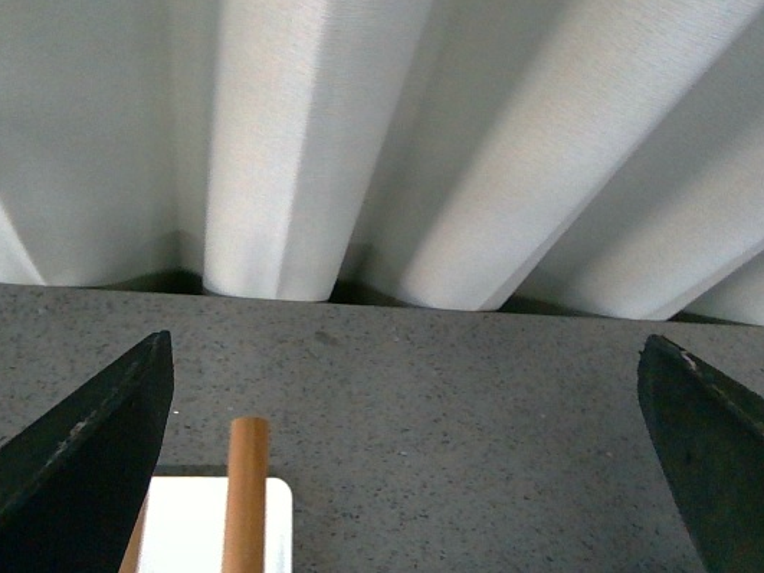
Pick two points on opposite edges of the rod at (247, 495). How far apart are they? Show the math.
True size ≈ 1.3 cm
Edges: (227, 494), (265, 496)
Size in the image = sqrt((265 - 227)^2 + (496 - 494)^2) = 38 px
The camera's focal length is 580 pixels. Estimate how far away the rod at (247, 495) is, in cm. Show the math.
Depth = focal length * true size / size in the image = 580 * 1.3 / 38 = 19.8 cm
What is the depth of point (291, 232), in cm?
31.7
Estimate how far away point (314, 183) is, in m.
0.285
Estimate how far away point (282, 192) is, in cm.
28.9
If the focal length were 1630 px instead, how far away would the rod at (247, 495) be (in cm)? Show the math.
Depth = focal length * true size / size in the image = 1630 * 1.3 / 38 = 55.8 cm
